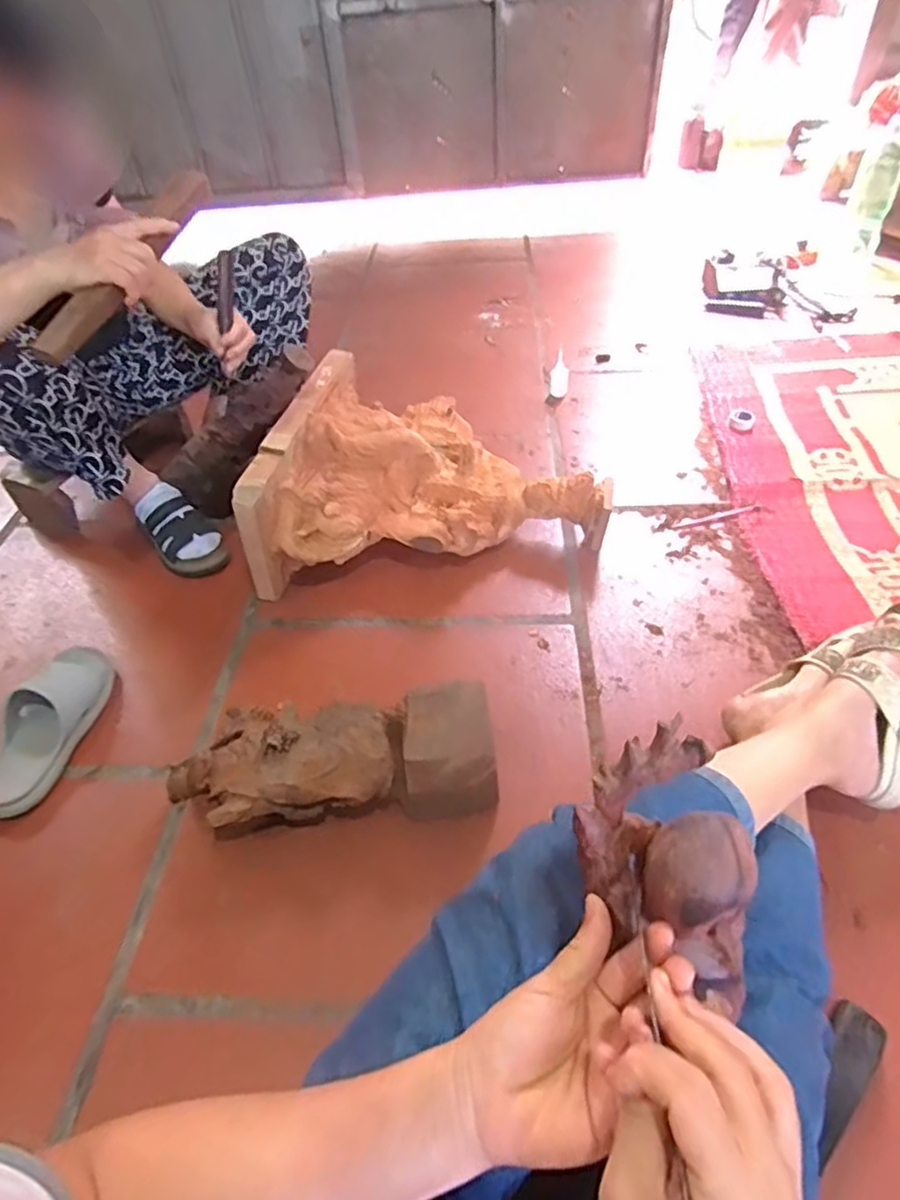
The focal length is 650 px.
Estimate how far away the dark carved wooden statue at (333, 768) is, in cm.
76.3
